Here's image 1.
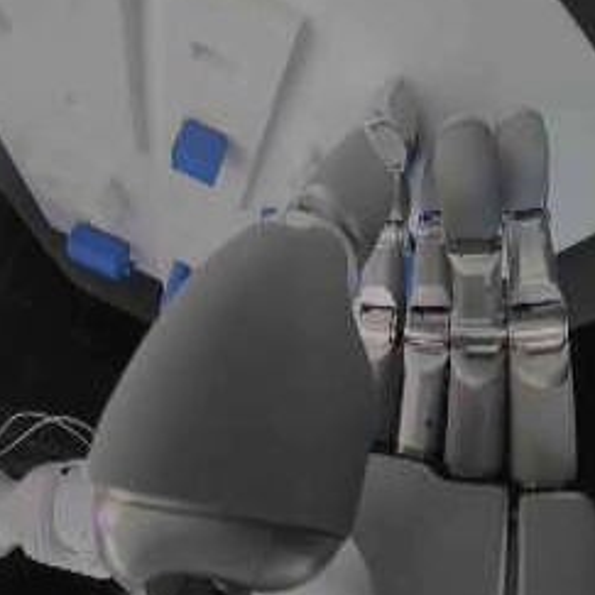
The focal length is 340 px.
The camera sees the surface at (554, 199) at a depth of 126 mm.
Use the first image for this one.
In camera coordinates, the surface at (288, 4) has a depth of 96 mm.
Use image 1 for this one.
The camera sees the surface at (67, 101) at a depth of 153 mm.
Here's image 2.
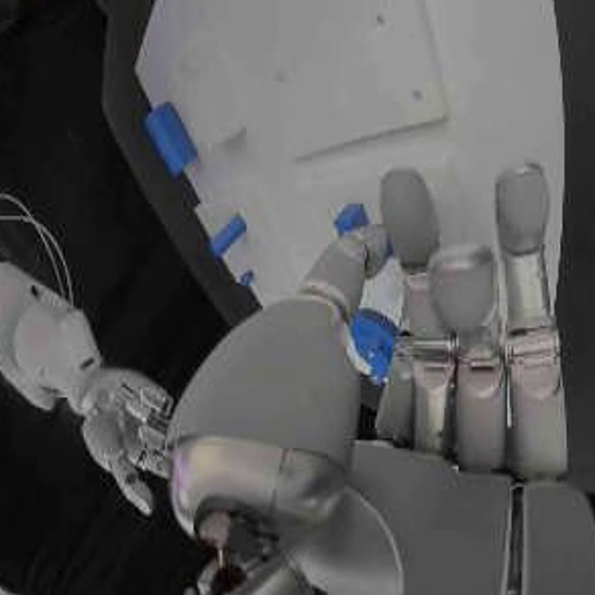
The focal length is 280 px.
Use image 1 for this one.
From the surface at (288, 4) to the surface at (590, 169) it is 139 mm.
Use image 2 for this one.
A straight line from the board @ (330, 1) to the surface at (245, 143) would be 130 mm long.
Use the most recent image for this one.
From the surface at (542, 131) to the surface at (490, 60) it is 33 mm.
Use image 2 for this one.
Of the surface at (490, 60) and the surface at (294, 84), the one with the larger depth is the surface at (294, 84).
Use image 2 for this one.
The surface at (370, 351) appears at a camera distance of 239 mm.
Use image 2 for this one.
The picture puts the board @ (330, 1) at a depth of 98 mm.
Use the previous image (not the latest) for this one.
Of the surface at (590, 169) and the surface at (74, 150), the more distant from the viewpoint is the surface at (74, 150).
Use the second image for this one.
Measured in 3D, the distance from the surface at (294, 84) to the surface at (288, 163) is 55 mm.
